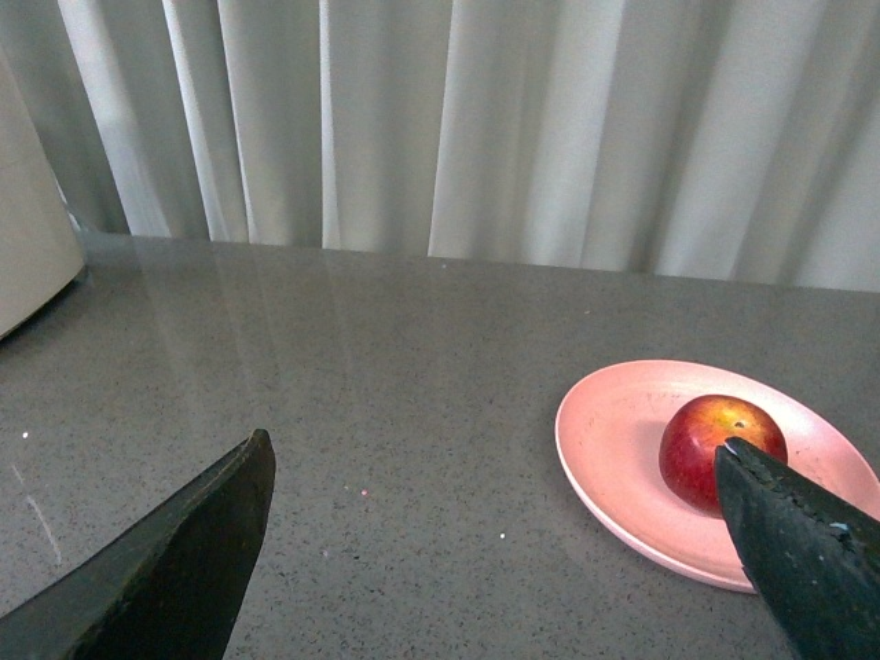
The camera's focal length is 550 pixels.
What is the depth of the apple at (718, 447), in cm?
37.3
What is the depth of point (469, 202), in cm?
70.7
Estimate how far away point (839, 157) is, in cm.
63.9
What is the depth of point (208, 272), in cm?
73.3
